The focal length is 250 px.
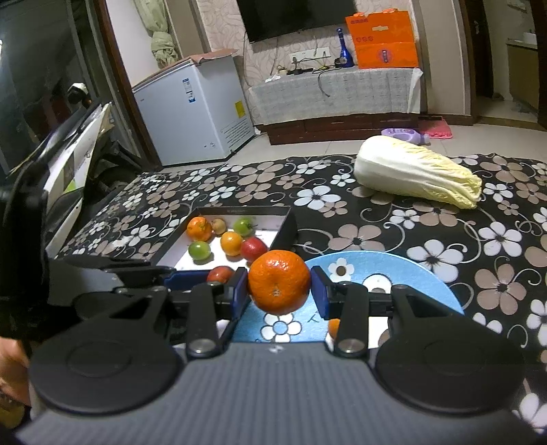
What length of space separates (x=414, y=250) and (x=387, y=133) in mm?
1419

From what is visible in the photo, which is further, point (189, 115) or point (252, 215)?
point (189, 115)

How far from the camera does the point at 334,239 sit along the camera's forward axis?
0.330 m

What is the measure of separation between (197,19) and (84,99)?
1.452m

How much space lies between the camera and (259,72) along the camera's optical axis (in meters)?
2.038

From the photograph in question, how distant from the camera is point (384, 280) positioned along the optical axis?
237 mm

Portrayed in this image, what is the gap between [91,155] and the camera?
1017mm

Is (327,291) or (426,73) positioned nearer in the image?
(327,291)

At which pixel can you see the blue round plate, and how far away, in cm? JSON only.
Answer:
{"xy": [410, 274], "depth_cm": 21.8}

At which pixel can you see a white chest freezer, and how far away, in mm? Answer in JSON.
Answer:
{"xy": [194, 113], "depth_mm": 1804}

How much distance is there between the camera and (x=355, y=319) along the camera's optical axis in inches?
2.76

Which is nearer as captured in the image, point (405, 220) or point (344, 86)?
point (405, 220)

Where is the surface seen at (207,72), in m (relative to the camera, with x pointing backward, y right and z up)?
(-1.670, -0.535, 1.043)

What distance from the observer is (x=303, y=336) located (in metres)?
0.222

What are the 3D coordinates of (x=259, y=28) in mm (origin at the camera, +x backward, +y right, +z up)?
(-1735, -149, 1529)

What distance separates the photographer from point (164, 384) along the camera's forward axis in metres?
0.040

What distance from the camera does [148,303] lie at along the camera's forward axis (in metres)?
0.078

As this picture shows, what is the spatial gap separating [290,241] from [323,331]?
0.135 m

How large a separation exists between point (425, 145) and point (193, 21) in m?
2.270
